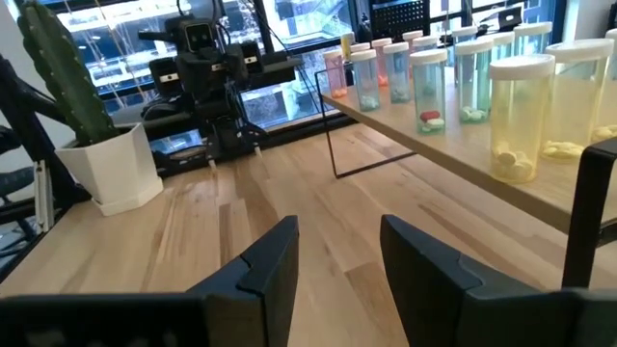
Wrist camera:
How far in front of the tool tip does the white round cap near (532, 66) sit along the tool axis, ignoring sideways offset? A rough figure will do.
Something like 0.05 m.
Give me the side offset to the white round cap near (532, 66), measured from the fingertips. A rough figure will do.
Roughly 0.09 m to the right for the white round cap near (532, 66).
